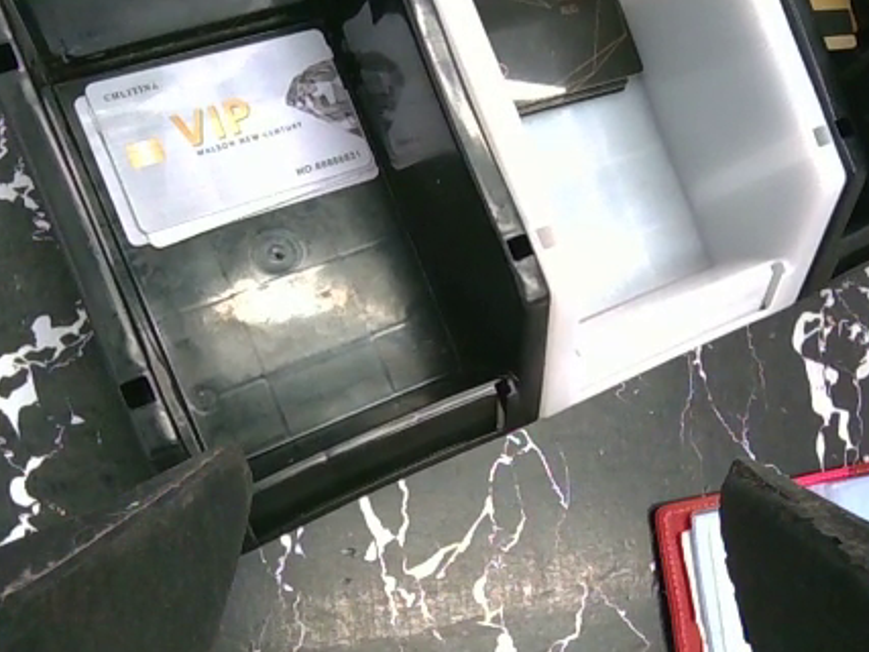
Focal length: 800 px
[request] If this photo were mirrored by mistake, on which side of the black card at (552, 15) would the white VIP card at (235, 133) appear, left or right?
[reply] right
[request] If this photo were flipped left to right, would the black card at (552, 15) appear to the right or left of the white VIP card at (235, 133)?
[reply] left
